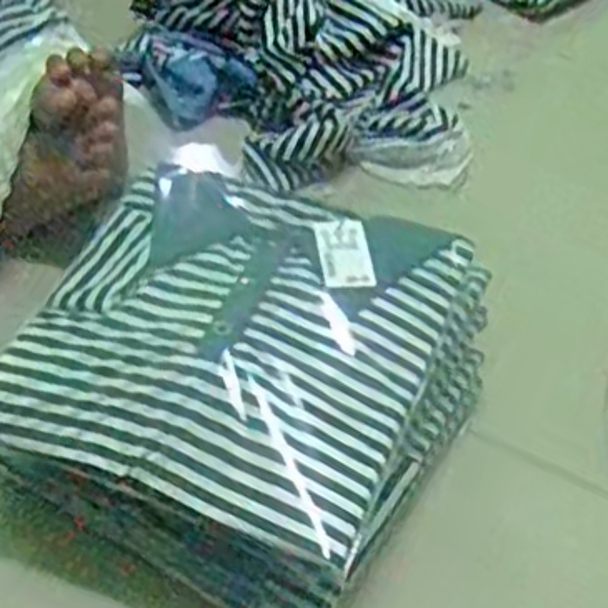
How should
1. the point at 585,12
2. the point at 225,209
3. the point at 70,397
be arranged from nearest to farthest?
the point at 70,397
the point at 225,209
the point at 585,12

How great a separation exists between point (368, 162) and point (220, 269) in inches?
13.72

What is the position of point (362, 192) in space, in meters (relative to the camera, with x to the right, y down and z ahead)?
(0.057, -0.109, 0.989)

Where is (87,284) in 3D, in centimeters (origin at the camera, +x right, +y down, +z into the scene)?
(-15.3, -1.4, 70.0)

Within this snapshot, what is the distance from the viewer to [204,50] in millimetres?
1130

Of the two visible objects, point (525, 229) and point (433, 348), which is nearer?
point (433, 348)

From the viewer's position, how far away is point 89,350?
0.661 metres

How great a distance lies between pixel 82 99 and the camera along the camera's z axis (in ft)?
2.771

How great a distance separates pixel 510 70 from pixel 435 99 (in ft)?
0.472

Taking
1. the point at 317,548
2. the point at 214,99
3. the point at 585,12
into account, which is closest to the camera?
the point at 317,548

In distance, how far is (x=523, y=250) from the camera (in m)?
0.943

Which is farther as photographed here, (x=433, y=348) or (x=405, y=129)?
(x=405, y=129)

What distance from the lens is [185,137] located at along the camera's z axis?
3.508ft

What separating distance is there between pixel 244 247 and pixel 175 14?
53.9cm

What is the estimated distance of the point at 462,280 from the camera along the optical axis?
0.718 m

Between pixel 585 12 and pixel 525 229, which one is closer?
pixel 525 229

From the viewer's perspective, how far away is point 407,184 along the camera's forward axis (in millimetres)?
1003

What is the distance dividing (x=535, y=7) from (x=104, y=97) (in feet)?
2.131

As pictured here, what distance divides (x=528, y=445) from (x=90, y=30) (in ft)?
2.695

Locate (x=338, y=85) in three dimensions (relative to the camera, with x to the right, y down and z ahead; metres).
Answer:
(0.035, -0.222, 1.035)

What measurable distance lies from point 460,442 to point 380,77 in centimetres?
44.0

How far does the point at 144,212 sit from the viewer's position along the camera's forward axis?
0.745m

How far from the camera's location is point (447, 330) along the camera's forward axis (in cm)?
69.4
